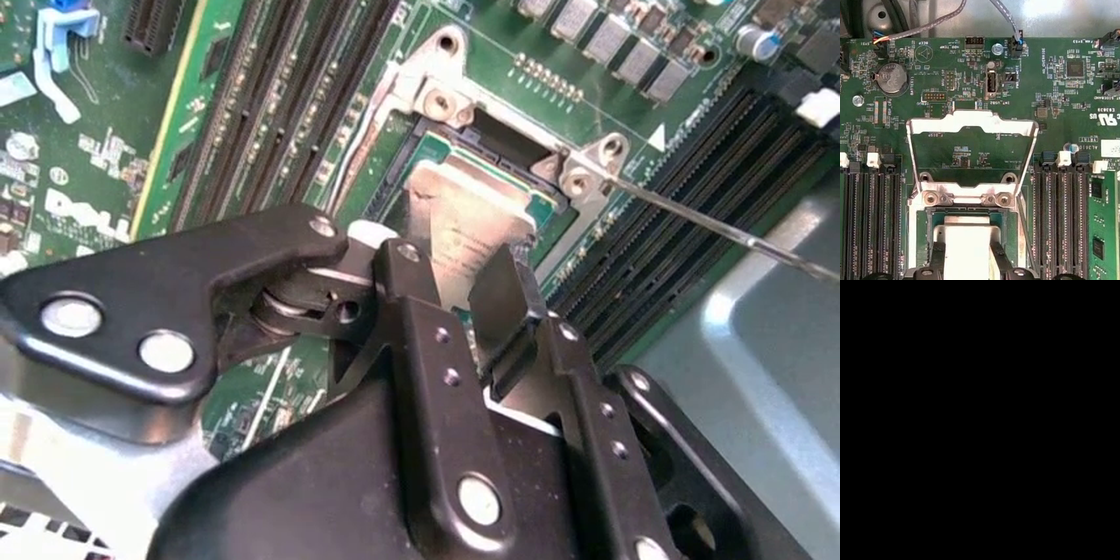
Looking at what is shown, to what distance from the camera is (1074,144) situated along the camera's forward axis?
0.170m

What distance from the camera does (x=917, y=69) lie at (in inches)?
6.83

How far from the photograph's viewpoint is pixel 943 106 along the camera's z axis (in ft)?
0.567

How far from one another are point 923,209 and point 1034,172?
0.249 feet

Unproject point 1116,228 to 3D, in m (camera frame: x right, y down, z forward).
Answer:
(0.071, 0.047, 0.142)

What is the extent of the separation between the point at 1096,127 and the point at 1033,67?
0.191ft

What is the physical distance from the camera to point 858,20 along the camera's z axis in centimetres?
18.6

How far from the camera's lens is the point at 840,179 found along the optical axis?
16.1 cm

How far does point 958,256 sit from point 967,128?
0.265 ft

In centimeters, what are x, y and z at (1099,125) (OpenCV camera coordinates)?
(7.9, -0.9, 17.9)

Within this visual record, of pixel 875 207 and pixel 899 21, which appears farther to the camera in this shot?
pixel 899 21

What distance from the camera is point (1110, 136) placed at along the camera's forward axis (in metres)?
0.179

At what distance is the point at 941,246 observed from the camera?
5.55 inches

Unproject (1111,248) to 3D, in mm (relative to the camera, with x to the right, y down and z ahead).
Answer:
(70, 58, 144)

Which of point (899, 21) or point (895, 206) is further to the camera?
point (899, 21)

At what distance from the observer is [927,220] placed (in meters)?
0.165

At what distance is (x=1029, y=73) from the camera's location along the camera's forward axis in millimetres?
179

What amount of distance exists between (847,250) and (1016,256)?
4.32 inches

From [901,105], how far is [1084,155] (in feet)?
0.392

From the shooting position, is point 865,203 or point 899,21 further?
point 899,21

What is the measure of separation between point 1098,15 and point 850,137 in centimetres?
19.9
